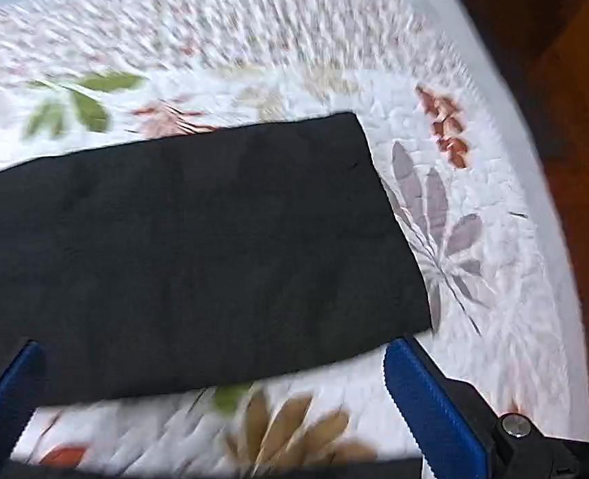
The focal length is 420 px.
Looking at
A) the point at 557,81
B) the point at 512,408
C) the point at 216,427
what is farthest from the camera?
the point at 557,81

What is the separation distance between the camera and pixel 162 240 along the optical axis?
302 millimetres

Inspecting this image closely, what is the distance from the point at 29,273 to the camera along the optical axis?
0.273 meters

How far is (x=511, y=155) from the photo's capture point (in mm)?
422

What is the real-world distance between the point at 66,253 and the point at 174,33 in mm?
264

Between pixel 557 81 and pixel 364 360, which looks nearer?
pixel 364 360

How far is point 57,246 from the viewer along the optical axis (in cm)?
28.4

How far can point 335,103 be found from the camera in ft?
1.280

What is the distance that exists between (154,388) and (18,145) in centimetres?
25.5

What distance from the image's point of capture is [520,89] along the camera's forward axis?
4.187ft

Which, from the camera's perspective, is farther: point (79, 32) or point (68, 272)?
point (79, 32)

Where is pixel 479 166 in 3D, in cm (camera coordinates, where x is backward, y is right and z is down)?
(-40.2, 19.4, -7.1)

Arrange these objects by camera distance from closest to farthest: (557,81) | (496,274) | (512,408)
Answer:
(512,408) < (496,274) < (557,81)

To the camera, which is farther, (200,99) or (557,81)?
(557,81)

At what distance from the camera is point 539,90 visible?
1.313 meters

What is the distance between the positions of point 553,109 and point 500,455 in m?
1.612

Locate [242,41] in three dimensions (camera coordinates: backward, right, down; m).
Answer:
(-0.406, -0.048, -0.207)

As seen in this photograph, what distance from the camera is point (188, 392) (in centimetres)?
27.2

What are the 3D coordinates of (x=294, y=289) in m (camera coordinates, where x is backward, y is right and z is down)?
(-0.305, 0.000, 0.036)

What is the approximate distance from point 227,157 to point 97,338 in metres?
0.175

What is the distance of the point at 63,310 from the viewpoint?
26.8 centimetres

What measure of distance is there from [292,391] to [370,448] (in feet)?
0.242

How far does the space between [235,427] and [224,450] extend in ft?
0.061
